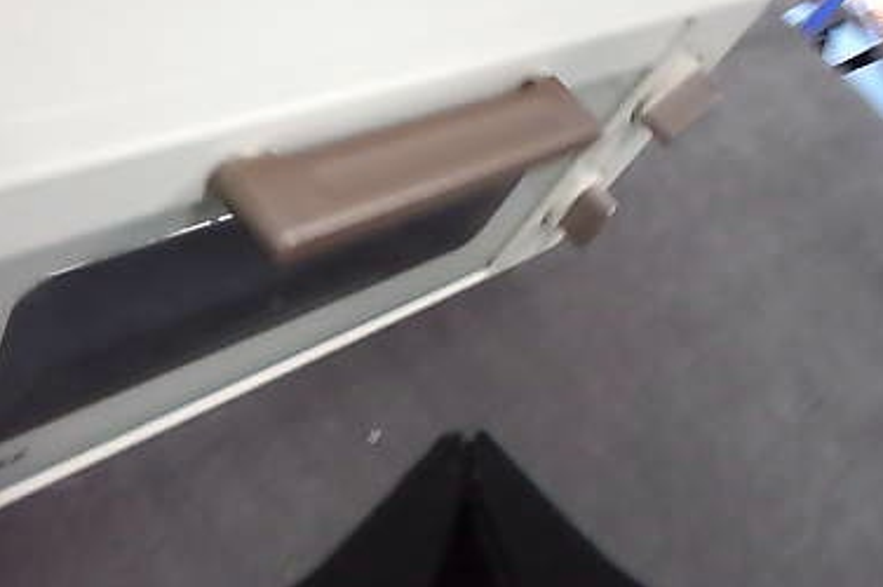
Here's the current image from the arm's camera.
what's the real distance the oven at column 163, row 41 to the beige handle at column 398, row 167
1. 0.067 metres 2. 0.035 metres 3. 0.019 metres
1.
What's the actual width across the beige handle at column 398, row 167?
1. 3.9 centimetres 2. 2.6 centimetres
2.
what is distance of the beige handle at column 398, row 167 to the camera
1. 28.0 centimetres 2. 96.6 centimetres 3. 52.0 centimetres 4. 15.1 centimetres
1.
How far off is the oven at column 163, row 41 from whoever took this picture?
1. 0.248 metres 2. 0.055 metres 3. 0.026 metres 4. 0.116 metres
1.
